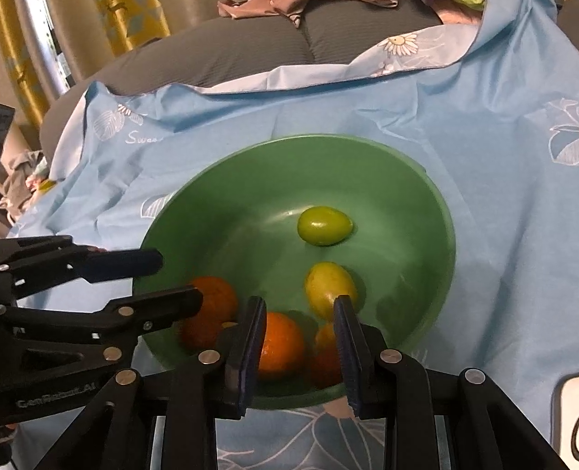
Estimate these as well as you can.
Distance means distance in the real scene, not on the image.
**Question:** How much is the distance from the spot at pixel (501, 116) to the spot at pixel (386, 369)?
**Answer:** 19.2 in.

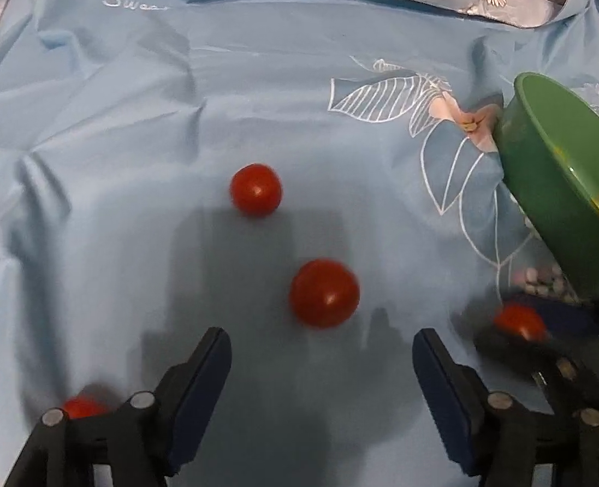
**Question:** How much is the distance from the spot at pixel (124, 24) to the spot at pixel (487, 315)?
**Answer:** 16.0 in.

